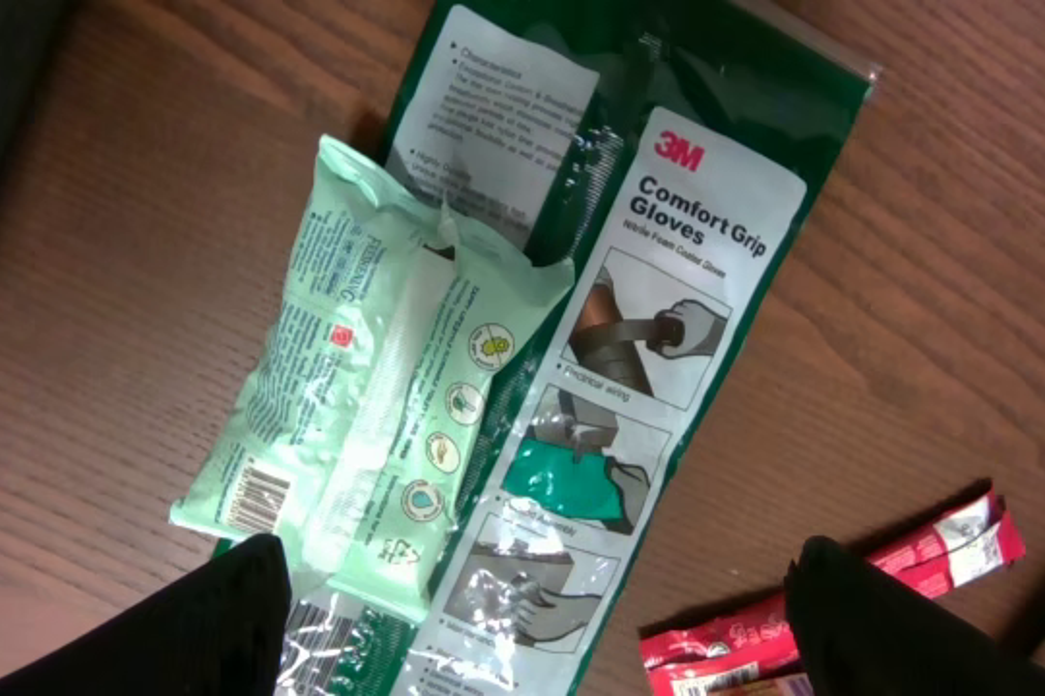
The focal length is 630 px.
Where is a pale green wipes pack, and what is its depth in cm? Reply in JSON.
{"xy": [368, 281], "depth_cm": 17.1}
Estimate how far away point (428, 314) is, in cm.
17.4
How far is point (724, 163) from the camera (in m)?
0.202
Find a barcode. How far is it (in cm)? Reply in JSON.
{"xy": [262, 492], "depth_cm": 18.2}
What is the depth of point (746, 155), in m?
0.203
